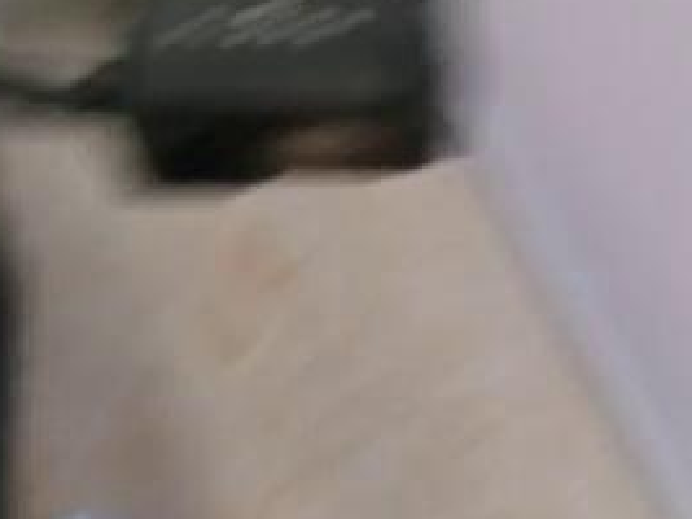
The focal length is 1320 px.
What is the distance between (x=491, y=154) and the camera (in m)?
0.736

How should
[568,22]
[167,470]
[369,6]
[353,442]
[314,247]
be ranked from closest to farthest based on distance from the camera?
[369,6], [167,470], [353,442], [314,247], [568,22]

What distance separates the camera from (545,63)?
71.4 cm

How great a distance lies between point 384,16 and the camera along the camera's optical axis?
19.2 centimetres

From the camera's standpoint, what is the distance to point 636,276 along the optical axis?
0.651m

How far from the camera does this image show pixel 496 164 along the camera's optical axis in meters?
0.732

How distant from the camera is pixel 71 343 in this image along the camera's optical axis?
462mm

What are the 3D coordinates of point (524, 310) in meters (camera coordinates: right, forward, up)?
(0.085, 0.624, -0.024)

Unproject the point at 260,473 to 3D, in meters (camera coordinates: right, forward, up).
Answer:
(-0.031, 0.467, -0.076)

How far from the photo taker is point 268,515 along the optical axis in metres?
0.456

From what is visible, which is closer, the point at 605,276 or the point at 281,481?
the point at 281,481

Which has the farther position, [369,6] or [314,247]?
[314,247]

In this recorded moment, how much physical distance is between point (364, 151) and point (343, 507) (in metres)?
0.285

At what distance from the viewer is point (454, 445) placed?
531 millimetres

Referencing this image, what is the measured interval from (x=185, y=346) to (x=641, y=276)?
0.857 feet

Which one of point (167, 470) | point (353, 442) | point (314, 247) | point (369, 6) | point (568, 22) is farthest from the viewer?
point (568, 22)

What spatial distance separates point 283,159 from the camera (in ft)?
0.696

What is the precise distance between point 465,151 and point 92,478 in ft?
1.140

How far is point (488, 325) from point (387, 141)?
1.311 feet

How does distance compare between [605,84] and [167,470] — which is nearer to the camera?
[167,470]

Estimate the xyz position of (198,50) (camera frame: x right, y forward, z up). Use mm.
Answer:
(-21, 190, 30)

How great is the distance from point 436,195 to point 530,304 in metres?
0.073

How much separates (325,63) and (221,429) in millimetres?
298
